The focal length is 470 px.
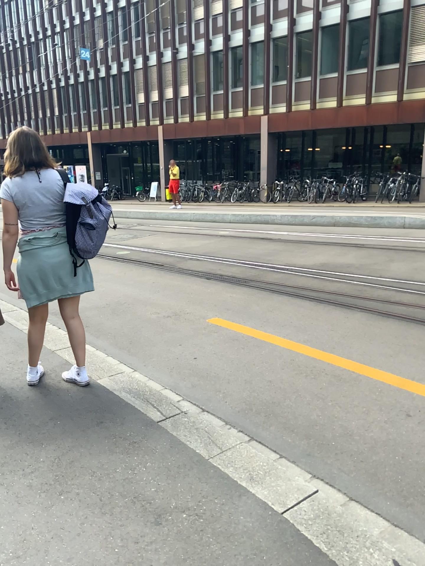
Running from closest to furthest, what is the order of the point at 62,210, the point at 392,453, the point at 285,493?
1. the point at 285,493
2. the point at 392,453
3. the point at 62,210

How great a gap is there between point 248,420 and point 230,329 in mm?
1645

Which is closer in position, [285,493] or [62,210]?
[285,493]

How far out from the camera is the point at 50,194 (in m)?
2.93

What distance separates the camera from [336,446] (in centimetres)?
255

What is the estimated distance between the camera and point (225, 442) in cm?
249

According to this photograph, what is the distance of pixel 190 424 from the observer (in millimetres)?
2664

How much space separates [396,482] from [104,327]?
3.16 m

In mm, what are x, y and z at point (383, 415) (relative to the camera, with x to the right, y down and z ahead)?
(1037, 841, 2848)

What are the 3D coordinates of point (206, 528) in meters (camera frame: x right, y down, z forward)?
(-0.02, 1.00, 1.87)

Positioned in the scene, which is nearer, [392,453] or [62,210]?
[392,453]

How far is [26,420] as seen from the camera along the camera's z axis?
2758 millimetres

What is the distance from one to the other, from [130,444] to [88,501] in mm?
454

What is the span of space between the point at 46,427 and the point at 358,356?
2.36 meters

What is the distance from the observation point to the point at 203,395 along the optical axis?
3193 millimetres

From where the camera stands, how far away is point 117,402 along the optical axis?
2.92m

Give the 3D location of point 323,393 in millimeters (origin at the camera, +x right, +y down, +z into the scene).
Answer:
(743, 779, 3137)

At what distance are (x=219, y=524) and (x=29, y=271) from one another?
6.23ft

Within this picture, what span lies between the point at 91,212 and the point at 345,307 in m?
3.02

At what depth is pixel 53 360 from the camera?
3.72 meters

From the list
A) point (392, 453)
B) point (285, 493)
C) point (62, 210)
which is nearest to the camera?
point (285, 493)

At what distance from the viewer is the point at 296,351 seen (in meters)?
3.85
